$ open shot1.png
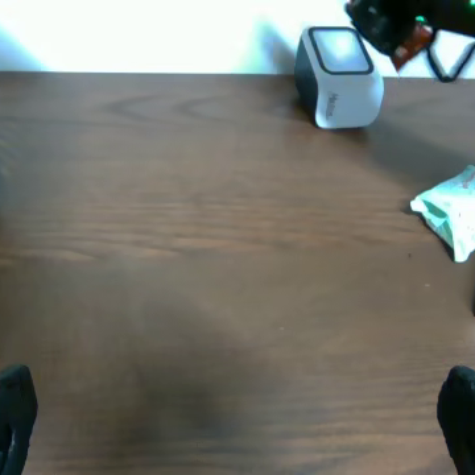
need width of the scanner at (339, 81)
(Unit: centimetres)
about 11.3 centimetres

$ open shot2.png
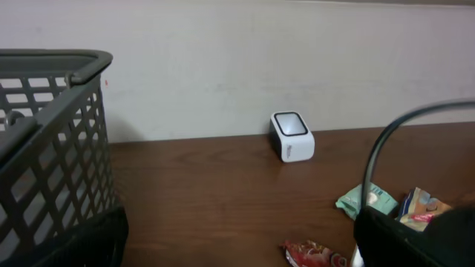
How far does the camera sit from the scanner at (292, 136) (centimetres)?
about 56.0 centimetres

